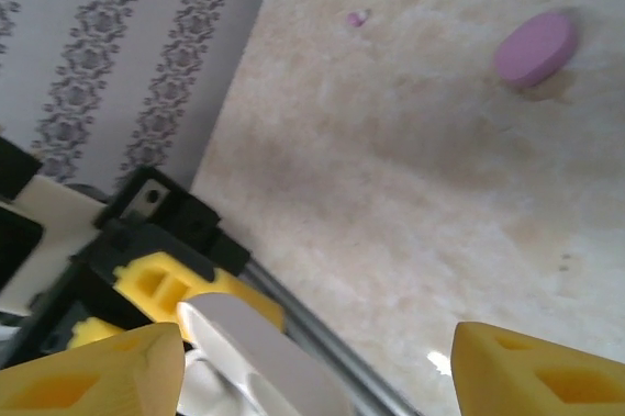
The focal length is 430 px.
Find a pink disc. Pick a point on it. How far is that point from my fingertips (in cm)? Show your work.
Where the fingertips would meet: at (318, 343), depth ≈ 9.3 cm
Pink disc: at (543, 44), depth ≈ 31.8 cm
Ahead = object depth - fingertip depth = 31.8 - 9.3 = 22.5 cm
Right of the fingertips ≈ 16.8 cm
Down from the fingertips ≈ -13.6 cm
Distance = √(ahead² + right² + down²) = √(22.5² + 16.8² + (-13.6)²) = 31.2 cm
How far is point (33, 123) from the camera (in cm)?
63.6
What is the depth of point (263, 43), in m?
0.683
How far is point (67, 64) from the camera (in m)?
0.640
